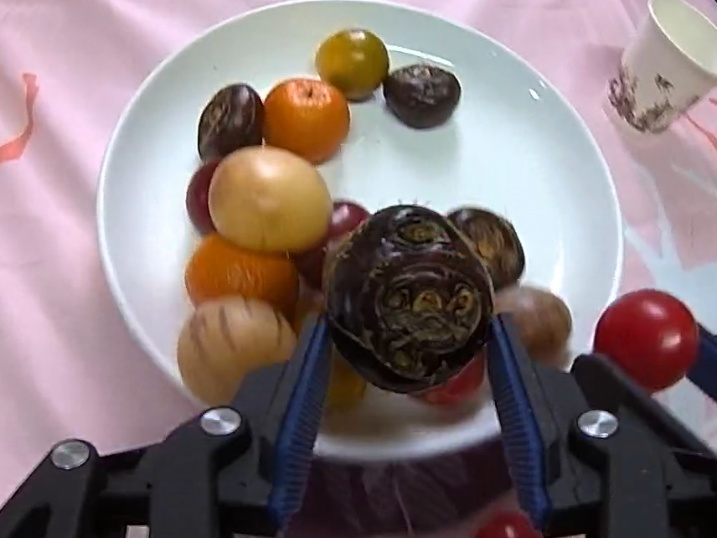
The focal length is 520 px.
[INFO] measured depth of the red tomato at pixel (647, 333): 122mm
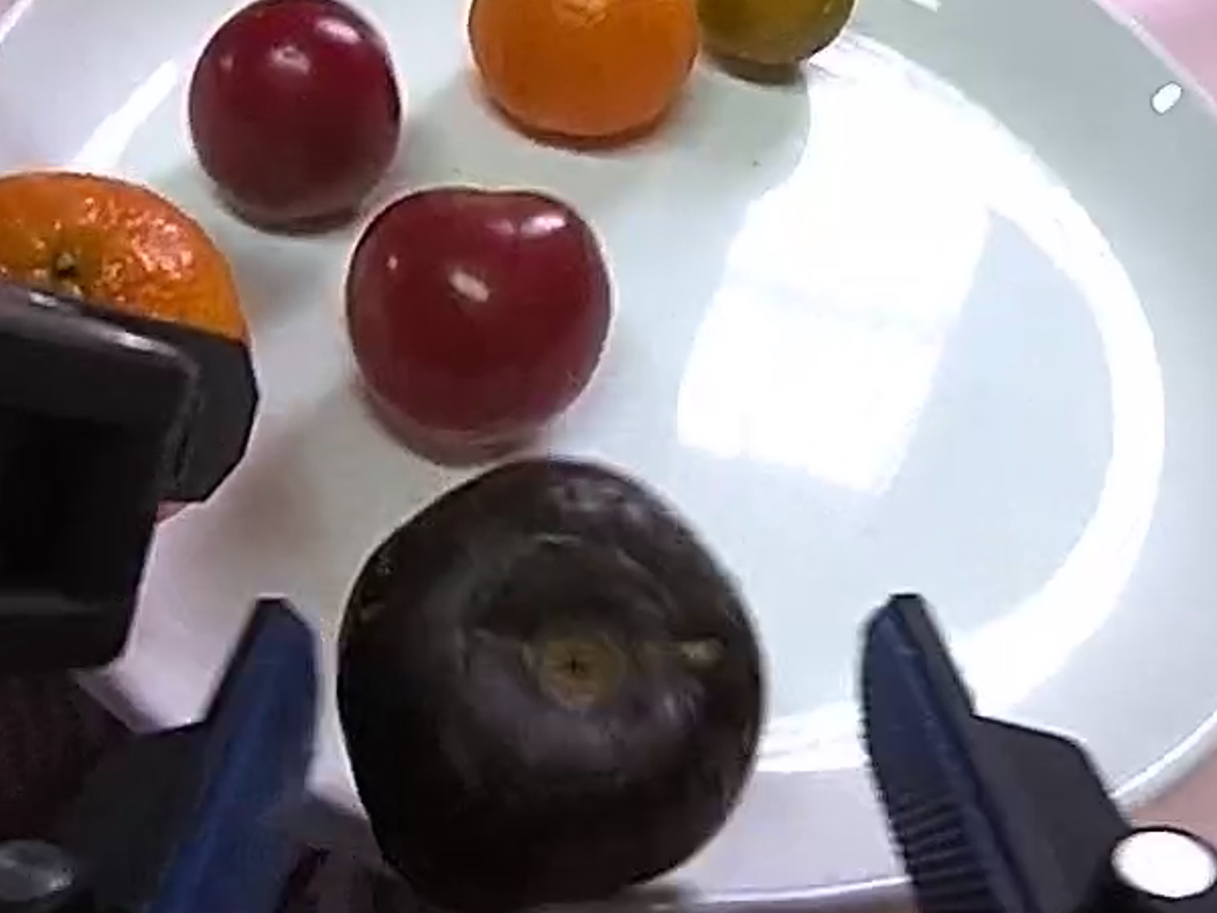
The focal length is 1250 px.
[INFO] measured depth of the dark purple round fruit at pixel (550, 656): 115mm
